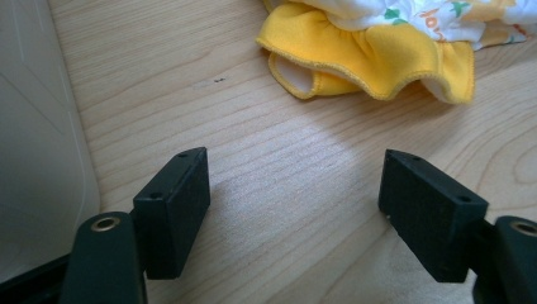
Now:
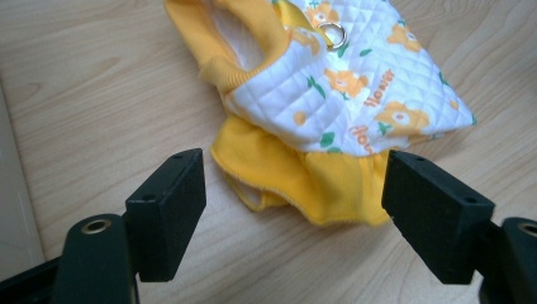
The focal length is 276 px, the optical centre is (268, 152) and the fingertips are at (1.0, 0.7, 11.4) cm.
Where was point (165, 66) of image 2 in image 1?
out of view
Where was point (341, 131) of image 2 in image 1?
[406, 11]
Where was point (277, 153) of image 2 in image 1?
[332, 38]
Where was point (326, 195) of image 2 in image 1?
[392, 66]
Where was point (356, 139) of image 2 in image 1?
[424, 22]
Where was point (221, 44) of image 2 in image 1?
out of view
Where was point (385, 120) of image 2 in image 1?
[460, 0]
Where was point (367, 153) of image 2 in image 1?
[437, 38]
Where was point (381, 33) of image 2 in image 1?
out of view
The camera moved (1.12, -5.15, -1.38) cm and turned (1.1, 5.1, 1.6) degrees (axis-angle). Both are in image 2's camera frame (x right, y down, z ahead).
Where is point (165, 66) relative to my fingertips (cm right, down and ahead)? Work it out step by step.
Same point in image 1: out of view, so can't triangulate
Estimated depth ≈ 19.4 cm
Right of the camera = (x - centre x) × depth / focal length = (165 - 268) × 19.4 / 276 = -7.2 cm
Down from the camera = (y - centre y) × depth / focal length = (66 - 152) × 19.4 / 276 = -6.0 cm
From the fingertips = (right, down, depth) - fingertips = (-7.2, -6.0, 19.4) - (1.0, 0.7, 11.4) = (-8.2, -6.7, 8.0) cm
Between the fingers? no
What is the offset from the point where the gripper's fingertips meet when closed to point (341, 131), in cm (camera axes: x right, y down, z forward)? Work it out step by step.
Same point in image 1: (406, 11)
Lens distortion: small
With the camera's turn undone = (406, 11) rotated by (-1.1, -5.1, -1.6) degrees = (372, 20)
Parallax in y = 20 - 131 = -111 px
Pixels from centre = 20 - 152 = -132 px
Depth = (focal length × move down - pixels from centre × move ahead) / parallax = (276 × (-5.15) - (-132) × (-1.38)) / (-111) = (-1421.4 - 182.16) / (-111) = -1603.56 / (-111) = 14.4 cm
Right of the camera = (x - centre x) × depth / focal length = (341 - 268) × 14.4 / 276 = 3.8 cm
Down from the camera = (y - centre y) × depth / focal length = (131 - 152) × 14.4 / 276 = -1.1 cm
From the fingertips = (right, down, depth) - fingertips = (3.8, -1.1, 14.4) - (1.0, 0.7, 11.4) = (2.8, -1.8, 3.0) cm
Between the fingers? no
